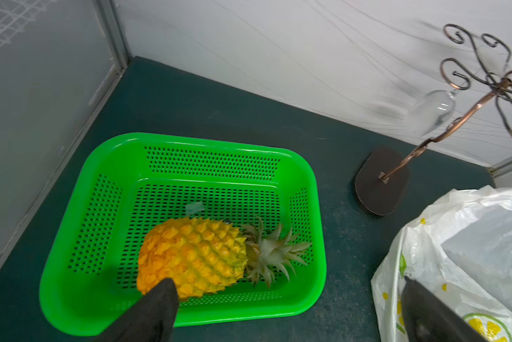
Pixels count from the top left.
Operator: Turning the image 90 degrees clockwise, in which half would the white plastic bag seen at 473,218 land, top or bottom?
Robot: bottom
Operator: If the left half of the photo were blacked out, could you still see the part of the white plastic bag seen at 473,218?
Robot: yes
